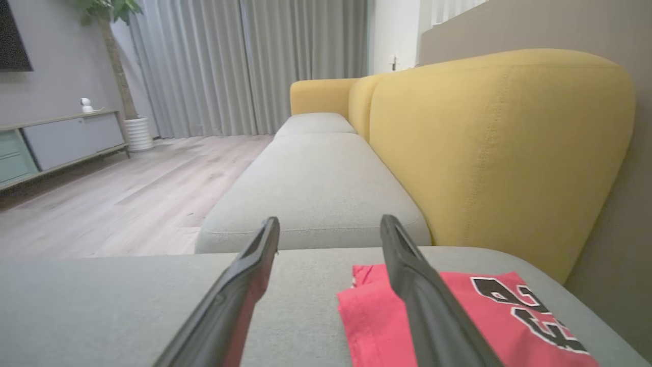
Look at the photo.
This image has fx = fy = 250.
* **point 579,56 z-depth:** 0.405 m
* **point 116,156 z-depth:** 2.758 m
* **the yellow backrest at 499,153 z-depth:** 0.435 m
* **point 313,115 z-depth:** 2.312 m
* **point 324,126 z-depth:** 1.727 m
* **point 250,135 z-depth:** 3.621 m
